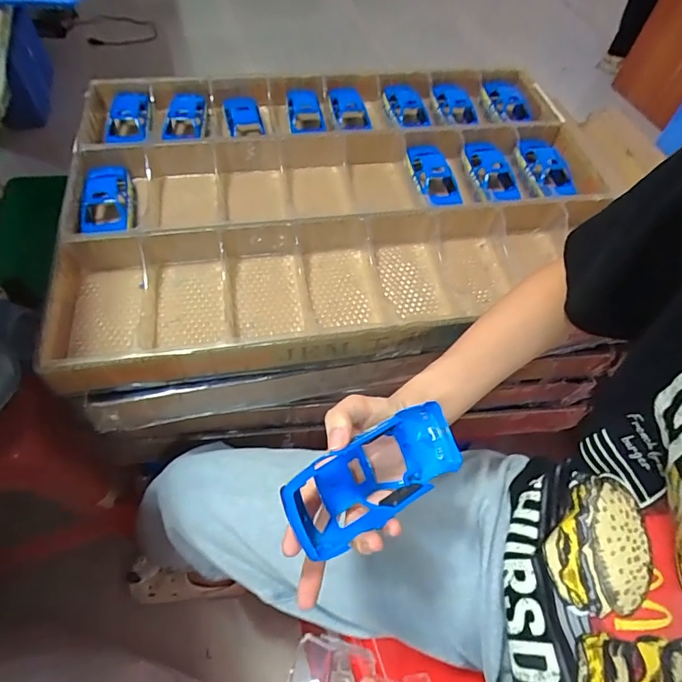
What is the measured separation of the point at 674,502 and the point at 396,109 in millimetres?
625

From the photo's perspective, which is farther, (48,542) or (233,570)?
(48,542)

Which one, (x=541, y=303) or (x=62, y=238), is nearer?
(x=541, y=303)

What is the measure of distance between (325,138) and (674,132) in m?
1.621

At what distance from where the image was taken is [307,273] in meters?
0.510

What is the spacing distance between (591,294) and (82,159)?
553mm

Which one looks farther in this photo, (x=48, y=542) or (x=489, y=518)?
(x=48, y=542)

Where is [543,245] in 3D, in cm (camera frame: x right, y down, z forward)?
(25.8, -12.1, 56.6)

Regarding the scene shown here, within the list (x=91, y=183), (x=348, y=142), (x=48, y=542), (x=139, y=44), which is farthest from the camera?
(x=139, y=44)

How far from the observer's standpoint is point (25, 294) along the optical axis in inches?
48.97

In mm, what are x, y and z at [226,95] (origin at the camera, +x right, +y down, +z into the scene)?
(-166, -355, 642)

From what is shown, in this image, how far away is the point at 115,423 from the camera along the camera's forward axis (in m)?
0.439

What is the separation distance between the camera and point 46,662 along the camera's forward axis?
22.54 inches

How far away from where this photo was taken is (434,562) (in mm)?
397

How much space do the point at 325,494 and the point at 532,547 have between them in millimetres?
200

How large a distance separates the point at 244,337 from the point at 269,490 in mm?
157

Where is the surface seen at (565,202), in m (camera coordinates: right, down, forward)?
(0.274, -0.170, 0.543)

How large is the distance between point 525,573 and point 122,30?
2058mm

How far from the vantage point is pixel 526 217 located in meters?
0.548

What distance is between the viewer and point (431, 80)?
0.720 m

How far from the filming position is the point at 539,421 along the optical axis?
631 millimetres

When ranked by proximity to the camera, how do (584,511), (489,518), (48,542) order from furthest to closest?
(48,542), (489,518), (584,511)

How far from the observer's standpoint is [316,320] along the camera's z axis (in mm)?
477
